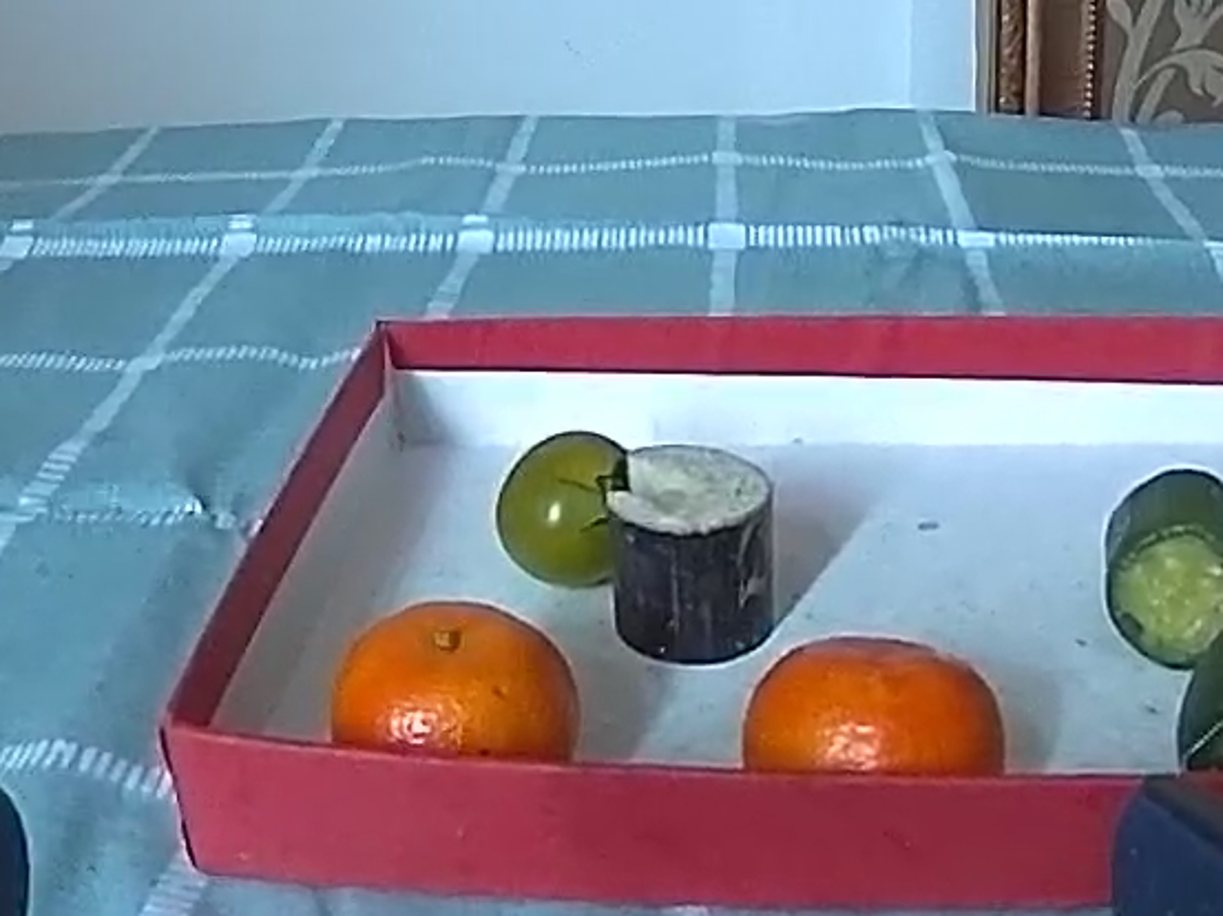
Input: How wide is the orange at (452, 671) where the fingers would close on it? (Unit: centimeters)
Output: Approximately 2.6 centimeters
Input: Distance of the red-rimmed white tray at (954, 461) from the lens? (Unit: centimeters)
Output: Approximately 40.8 centimeters
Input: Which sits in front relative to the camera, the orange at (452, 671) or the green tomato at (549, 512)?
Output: The orange
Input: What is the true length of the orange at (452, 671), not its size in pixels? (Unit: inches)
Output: Approximately 1.6 inches
